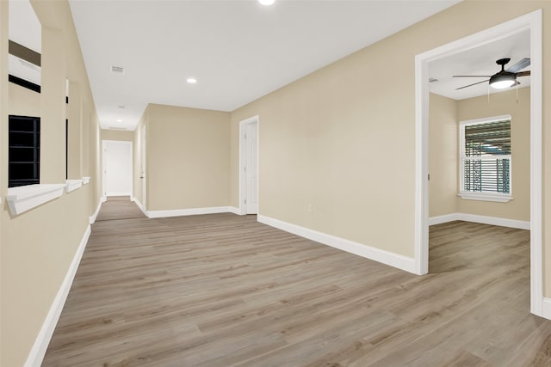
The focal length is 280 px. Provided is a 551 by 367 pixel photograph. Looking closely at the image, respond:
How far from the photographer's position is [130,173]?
11.5m

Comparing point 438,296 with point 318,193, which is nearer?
point 438,296

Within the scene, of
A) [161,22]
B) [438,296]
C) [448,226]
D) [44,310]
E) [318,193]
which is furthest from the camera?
[448,226]

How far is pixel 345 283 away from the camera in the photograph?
2611 mm

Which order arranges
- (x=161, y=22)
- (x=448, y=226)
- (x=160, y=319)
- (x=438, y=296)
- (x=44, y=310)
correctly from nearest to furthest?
(x=44, y=310) → (x=160, y=319) → (x=438, y=296) → (x=161, y=22) → (x=448, y=226)

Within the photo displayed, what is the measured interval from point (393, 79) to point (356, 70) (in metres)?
0.61

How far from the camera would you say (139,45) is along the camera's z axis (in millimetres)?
3354

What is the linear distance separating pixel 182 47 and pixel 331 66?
2.02 meters

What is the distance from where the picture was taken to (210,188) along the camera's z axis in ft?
22.9

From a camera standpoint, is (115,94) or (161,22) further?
(115,94)

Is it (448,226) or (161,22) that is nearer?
(161,22)

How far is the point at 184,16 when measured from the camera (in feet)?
9.04

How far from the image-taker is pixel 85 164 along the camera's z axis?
4.43 m

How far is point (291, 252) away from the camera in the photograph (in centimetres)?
363

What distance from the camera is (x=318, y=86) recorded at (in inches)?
164

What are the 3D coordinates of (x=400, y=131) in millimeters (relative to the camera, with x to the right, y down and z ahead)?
(1354, -568, 2986)

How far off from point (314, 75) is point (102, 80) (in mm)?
3585

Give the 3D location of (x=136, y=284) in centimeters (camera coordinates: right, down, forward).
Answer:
(-130, 94, 259)

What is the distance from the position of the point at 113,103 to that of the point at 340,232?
5790 millimetres

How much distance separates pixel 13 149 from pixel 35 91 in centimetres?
120

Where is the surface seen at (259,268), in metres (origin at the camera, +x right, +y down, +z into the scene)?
(-0.17, 0.93, 3.00)

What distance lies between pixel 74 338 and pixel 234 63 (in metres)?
3.54

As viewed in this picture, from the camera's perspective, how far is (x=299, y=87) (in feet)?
15.1
